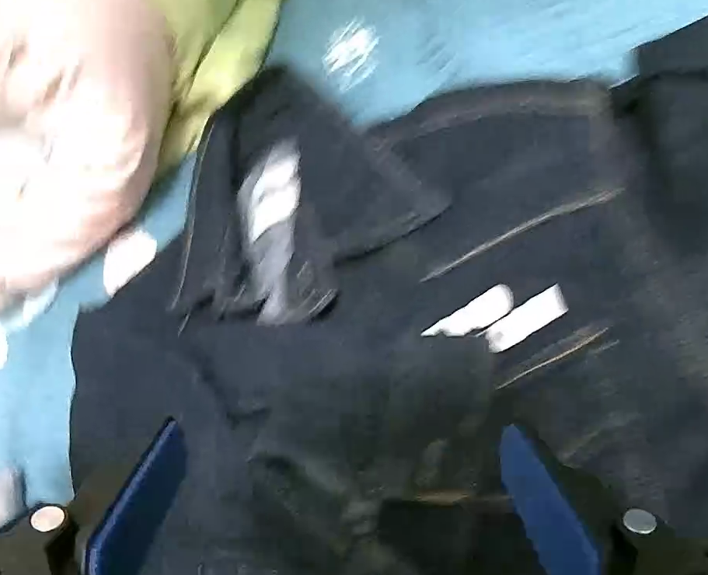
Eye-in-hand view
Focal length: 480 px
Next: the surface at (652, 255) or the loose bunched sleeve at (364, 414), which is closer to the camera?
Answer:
surface at (652, 255)
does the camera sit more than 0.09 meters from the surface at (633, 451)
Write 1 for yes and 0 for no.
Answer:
1
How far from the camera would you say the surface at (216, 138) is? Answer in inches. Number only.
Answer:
13.7
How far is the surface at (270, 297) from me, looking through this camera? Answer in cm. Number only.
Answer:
27.1
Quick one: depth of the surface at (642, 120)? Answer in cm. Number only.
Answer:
19.1
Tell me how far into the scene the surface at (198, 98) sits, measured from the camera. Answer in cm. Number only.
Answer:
39.6
